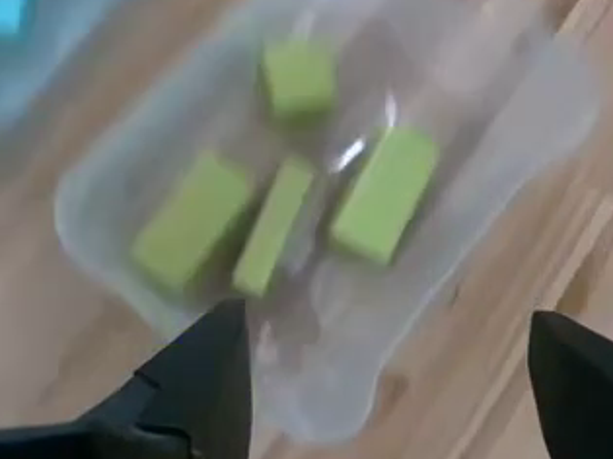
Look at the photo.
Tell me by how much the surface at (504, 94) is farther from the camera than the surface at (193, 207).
My estimate is 1.9 inches.
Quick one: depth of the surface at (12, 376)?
It's 11.7 inches away.
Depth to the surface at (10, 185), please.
The depth is 12.0 inches.
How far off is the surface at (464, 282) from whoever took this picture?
Somewhere near 13.1 inches.
